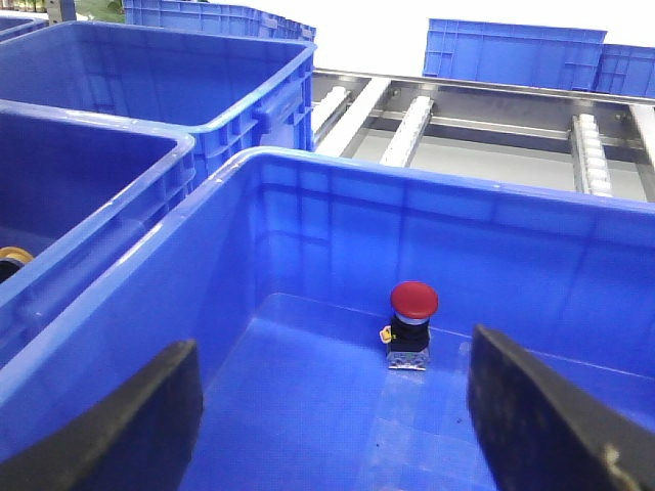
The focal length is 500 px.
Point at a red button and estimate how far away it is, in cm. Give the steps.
Pixel: (415, 301)
Endpoints: (391, 300), (437, 300)
Apparent span = 437 - 391 = 46 px
Real span ≈ 3.6 cm
Distance = focal length * real span / apparent span = 500 * 3.6 / 46 = 39.1 cm
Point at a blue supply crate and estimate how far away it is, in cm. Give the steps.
Pixel: (483, 51)
Endpoints: (426, 47), (598, 61)
Apparent span = sqrt((598 - 426)^2 + (61 - 47)^2) = 173 px
Real span ≈ 36.1 cm
Distance = focal length * real span / apparent span = 500 * 36.1 / 173 = 104.3 cm
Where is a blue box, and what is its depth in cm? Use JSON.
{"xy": [626, 67], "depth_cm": 123.6}
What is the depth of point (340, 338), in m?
0.456
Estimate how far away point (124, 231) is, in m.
0.355
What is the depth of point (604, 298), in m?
0.387
